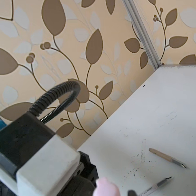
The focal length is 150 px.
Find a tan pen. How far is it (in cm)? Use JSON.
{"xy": [168, 158], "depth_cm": 39.9}
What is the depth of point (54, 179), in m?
0.08
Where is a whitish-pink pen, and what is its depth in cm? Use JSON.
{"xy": [154, 187], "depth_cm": 36.7}
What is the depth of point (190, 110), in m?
0.48
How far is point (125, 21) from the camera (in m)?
0.76
